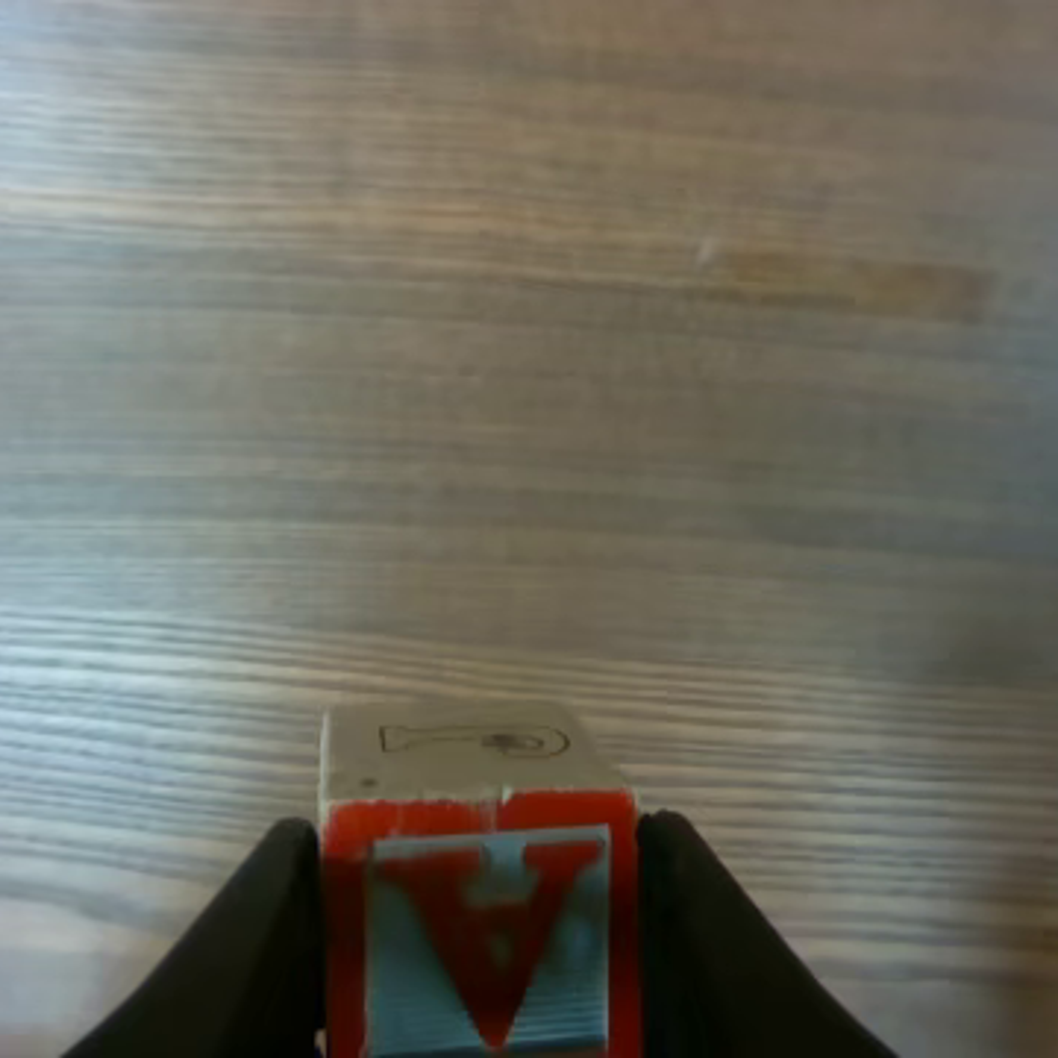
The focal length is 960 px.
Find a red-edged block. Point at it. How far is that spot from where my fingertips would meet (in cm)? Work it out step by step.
Where the fingertips would meet: pixel (474, 869), depth ≈ 9.5 cm
Red-edged block: pixel (474, 803), depth ≈ 8.3 cm
Ahead = object depth - fingertip depth = 8.3 - 9.5 = -1.2 cm
Right of the fingertips ≈ 0.0 cm
Down from the fingertips ≈ -1.0 cm
Distance = √(ahead² + right² + down²) = √((-1.2)² + 0.0² + (-1.0)²) = 1.6 cm
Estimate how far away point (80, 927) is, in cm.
36.4
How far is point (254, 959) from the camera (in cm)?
6.8
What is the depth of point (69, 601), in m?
0.31
